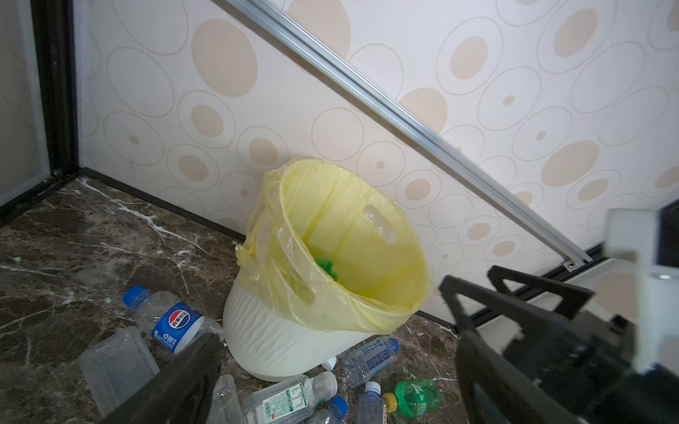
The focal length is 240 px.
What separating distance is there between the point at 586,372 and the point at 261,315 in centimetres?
31.2

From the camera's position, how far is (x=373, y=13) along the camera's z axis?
359mm

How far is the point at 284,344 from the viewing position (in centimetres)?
32.6

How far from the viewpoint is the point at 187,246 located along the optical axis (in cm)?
49.3

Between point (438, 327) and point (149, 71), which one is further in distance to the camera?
point (438, 327)

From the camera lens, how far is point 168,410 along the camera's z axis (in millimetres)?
66

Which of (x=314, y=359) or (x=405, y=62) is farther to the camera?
(x=405, y=62)

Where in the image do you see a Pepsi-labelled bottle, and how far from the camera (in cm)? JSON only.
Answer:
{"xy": [172, 322], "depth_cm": 35.0}

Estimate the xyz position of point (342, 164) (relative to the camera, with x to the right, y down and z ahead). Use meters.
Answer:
(0.014, -0.096, 0.512)

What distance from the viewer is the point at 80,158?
0.487m

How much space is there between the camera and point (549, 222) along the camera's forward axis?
0.607 meters

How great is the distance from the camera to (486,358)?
3.06 inches

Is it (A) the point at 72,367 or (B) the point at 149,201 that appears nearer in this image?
(A) the point at 72,367

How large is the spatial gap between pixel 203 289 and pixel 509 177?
0.681 metres

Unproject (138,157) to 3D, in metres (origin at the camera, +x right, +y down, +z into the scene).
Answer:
(-0.412, -0.106, 0.491)

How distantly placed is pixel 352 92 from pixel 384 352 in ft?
1.661

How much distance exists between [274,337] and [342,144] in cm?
34.5

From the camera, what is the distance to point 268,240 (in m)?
0.279
